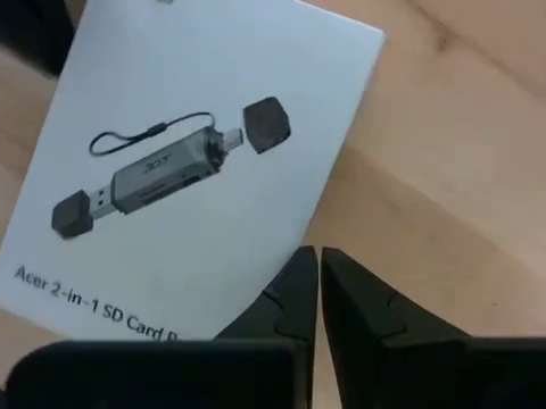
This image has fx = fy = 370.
Estimate the camera's range to the spot at pixel column 43, row 157. Round it. Spell it out. twelve centimetres
what depth is the spot at pixel column 489, row 252 at
Round it. Spell it out. eleven centimetres
Distance from the spot at pixel column 199, row 35 to the spot at pixel column 309, row 193? Round it. Spell it out. six centimetres
